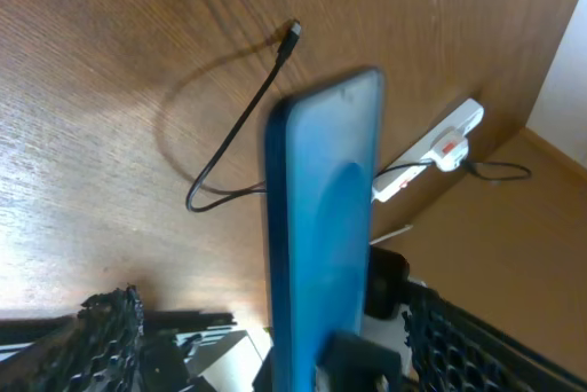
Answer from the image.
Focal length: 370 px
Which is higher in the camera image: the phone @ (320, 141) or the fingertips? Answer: the phone @ (320, 141)
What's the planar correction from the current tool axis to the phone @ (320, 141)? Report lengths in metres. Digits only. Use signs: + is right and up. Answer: (0.012, 0.038)
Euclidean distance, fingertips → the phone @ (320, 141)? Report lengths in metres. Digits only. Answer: 0.048
